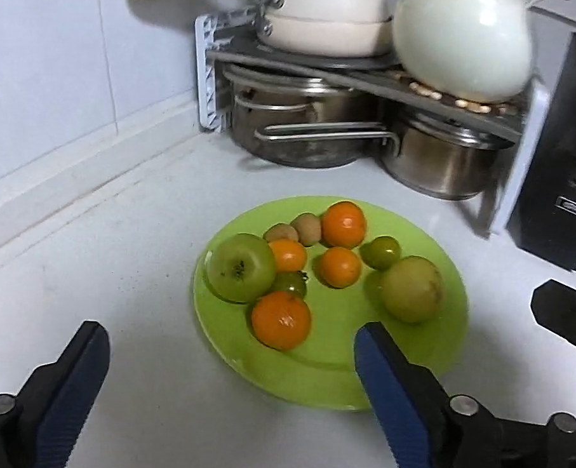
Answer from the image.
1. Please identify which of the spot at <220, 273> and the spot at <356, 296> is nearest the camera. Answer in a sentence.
Comparing the spot at <220, 273> and the spot at <356, 296>, the smaller distance from the camera belongs to the spot at <220, 273>.
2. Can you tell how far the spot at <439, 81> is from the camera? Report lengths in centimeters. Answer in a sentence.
The spot at <439, 81> appears at a camera distance of 33.1 centimetres.
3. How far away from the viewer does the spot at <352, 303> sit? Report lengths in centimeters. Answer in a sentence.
The camera is separated from the spot at <352, 303> by 30.6 centimetres.
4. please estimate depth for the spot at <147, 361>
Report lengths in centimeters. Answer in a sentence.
Along the camera's viewing axis, the spot at <147, 361> is 25.4 centimetres out.
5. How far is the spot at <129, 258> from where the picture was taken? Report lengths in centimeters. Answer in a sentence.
The estimated depth of the spot at <129, 258> from the camera is 33.1 centimetres.
